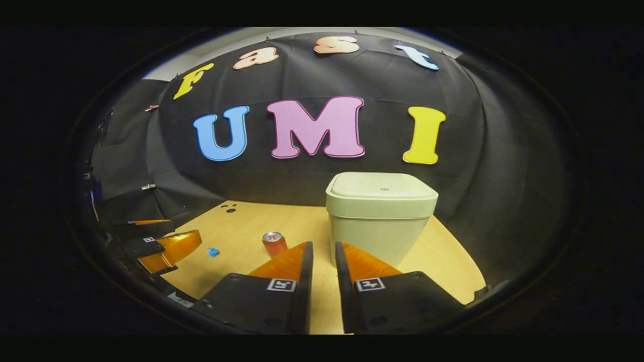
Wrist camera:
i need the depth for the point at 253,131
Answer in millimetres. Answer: It's 588 millimetres away.
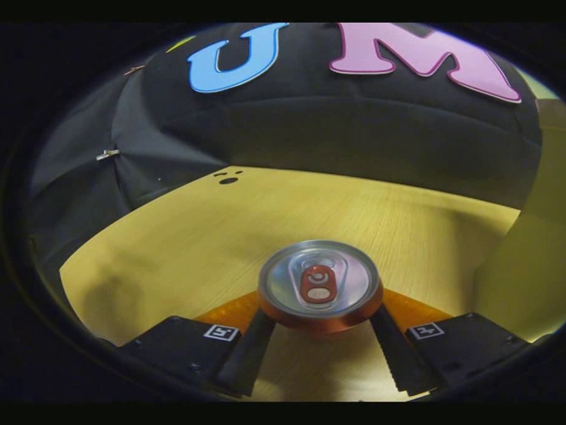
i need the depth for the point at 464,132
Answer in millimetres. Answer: It's 226 millimetres away.
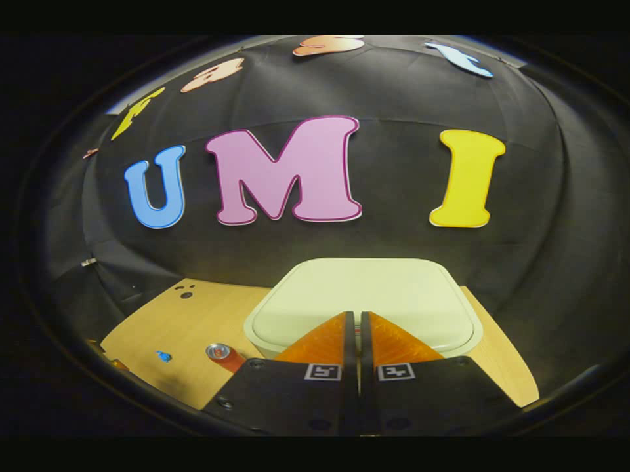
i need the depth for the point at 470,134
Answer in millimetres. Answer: It's 310 millimetres away.
